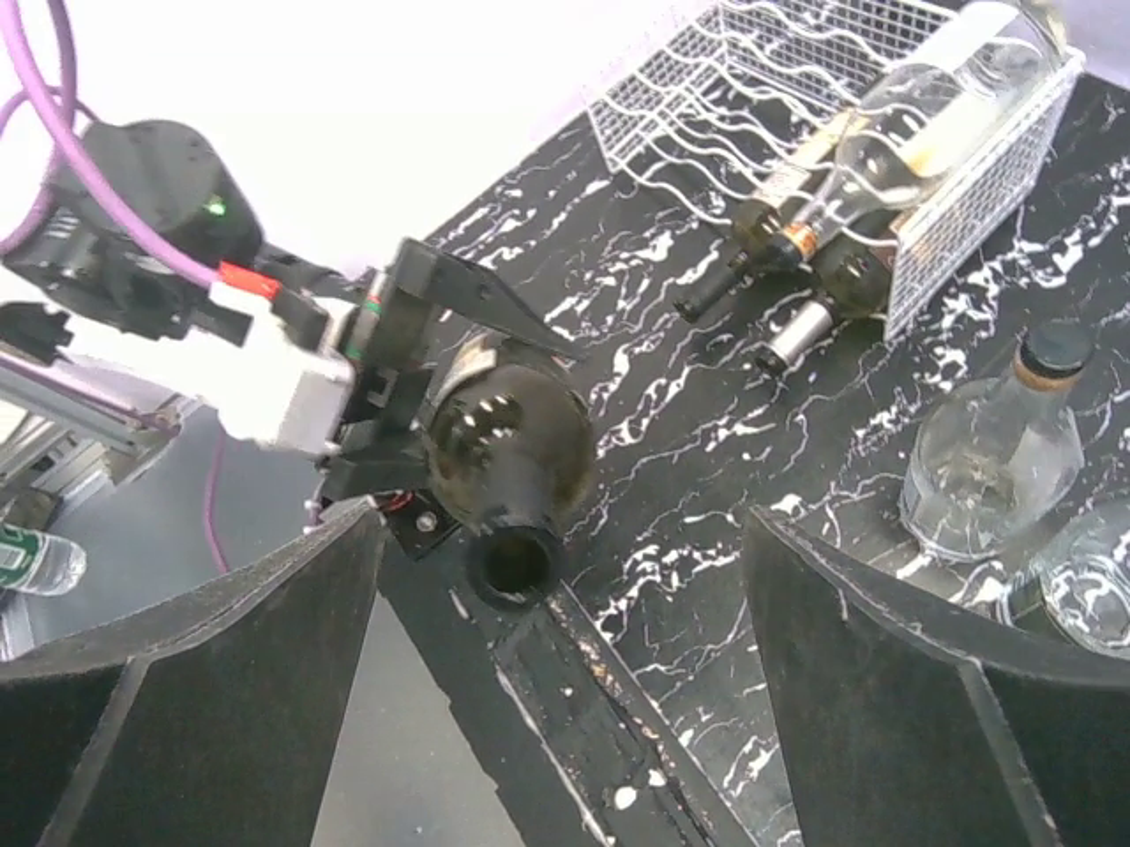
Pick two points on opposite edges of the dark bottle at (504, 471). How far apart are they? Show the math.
Physical size ≈ 6.8 cm
Edges: (428, 449), (585, 495)
Size in pixels = √((585 - 428)² + (495 - 449)²) = 164 px
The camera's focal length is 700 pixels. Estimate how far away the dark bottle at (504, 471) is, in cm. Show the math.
Distance = focal length · physical size / size in pixels = 700 · 6.8 / 164 = 29.0 cm
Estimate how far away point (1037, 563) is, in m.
0.419
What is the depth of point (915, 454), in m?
0.468
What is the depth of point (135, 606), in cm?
76.1
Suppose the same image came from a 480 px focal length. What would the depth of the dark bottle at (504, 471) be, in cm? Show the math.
Distance = focal length · physical size / size in pixels = 480 · 6.8 / 164 = 19.9 cm
